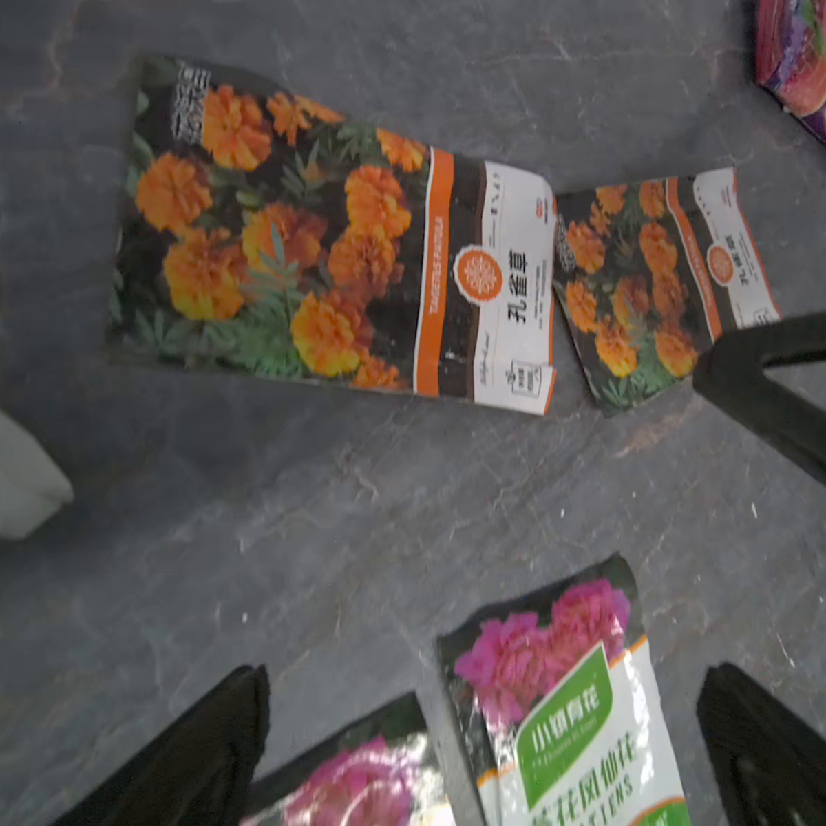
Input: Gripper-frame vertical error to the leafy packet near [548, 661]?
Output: 94 mm down
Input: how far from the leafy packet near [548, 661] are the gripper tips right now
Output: 123 mm
